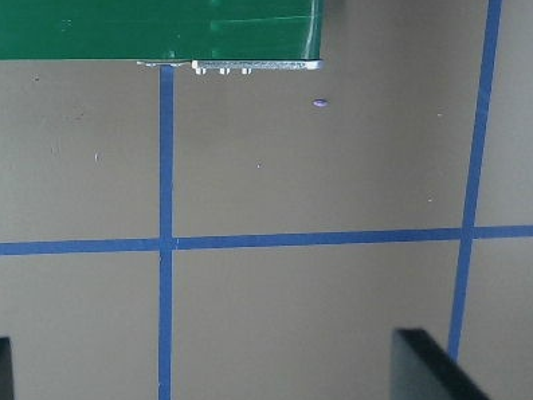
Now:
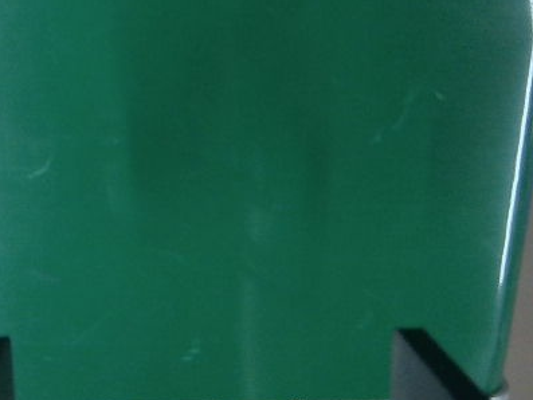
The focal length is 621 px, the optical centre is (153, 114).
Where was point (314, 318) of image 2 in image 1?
[205, 12]
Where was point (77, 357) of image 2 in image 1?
[66, 34]
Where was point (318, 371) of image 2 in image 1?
[208, 45]
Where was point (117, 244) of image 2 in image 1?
out of view
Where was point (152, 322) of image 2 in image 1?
[110, 13]
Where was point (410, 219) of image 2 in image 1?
out of view
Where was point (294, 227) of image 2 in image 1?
out of view
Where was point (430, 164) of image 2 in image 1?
out of view
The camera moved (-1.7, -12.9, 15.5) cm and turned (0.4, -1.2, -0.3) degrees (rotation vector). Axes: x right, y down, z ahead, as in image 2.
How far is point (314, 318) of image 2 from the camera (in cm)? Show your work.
Match in image 1: (205, 12)
Lens distortion: small
Without the rotation = (205, 12) rotated by (-0.4, 1.2, 0.3) degrees = (219, 17)
Disparity in y = 17 - 318 = -301 px
Pixels from centre = 17 - 114 = -97 px
Depth = (focal length × move down - pixels from centre × move ahead) / disparity = (621 × (-12.9) - (-97) × 15.5) / (-301) = (-8010.9 - (-1503.5)) / (-301) = -6507.4 / (-301) = 21.6 cm
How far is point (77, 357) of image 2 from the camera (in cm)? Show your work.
Match in image 1: (66, 34)
Lens distortion: small
Without the rotation = (66, 34) rotated by (-0.4, 1.2, 0.3) degrees = (80, 38)
Disparity in y = 38 - 357 = -319 px
Pixels from centre = 38 - 114 = -76 px
Depth = (focal length × move down - pixels from centre × move ahead) / disparity = (621 × (-12.9) - (-76) × 15.5) / (-319) = (-8010.9 - (-1178)) / (-319) = -6832.9 / (-319) = 21.4 cm
